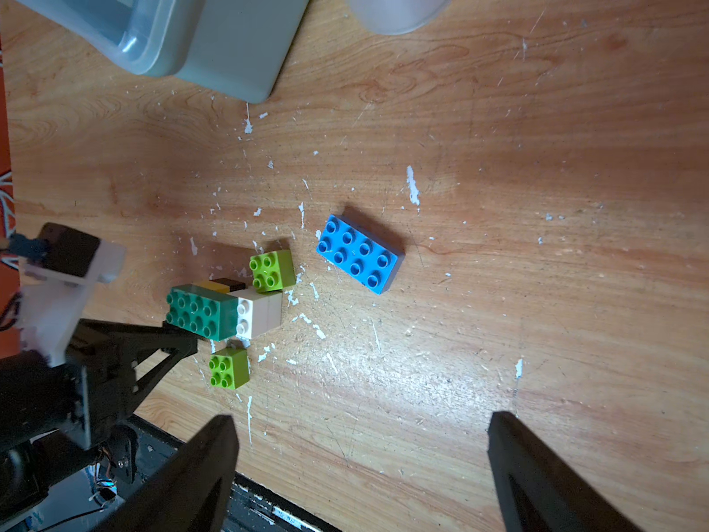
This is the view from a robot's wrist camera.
Q: Along the approach axis only, how far from the fingertips to the lime brick at (227, 364)?
A: 15.6 cm
Q: What distance lies between the blue brick at (369, 261) and the tips of the gripper?
A: 13.7 cm
Q: Which way is the lime brick at (227, 364), left or right of the gripper jaws?
A: Left
